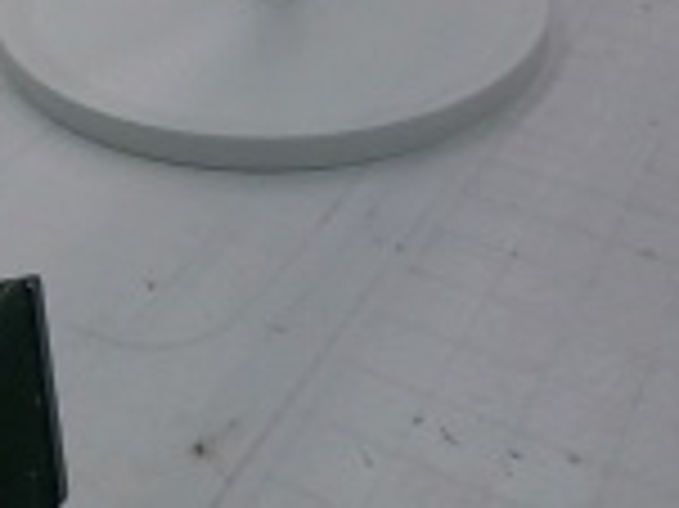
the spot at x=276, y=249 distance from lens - 11.3 in
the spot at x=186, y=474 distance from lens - 9.1 in
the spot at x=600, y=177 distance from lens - 12.3 in
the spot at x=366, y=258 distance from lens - 11.2 in
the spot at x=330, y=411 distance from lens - 9.6 in
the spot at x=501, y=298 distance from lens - 10.7 in
